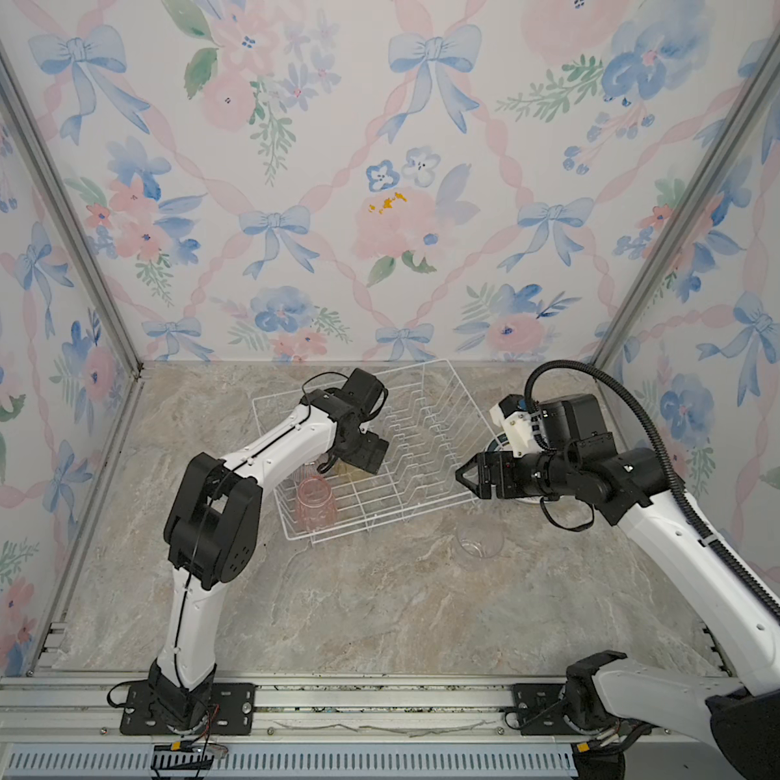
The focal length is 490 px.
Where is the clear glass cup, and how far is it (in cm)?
(478, 545), 92.5 cm
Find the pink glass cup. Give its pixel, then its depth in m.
(316, 508), 0.871 m
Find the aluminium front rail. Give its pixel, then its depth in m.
(301, 730), 0.742 m
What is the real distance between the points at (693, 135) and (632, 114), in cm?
12.4
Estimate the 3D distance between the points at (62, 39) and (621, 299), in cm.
117.4
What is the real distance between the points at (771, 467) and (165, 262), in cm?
117.0
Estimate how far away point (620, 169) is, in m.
0.901
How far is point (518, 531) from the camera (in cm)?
95.0
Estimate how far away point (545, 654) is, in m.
0.810
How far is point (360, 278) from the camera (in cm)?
108.2
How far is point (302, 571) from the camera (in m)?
0.899
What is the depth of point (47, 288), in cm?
91.8
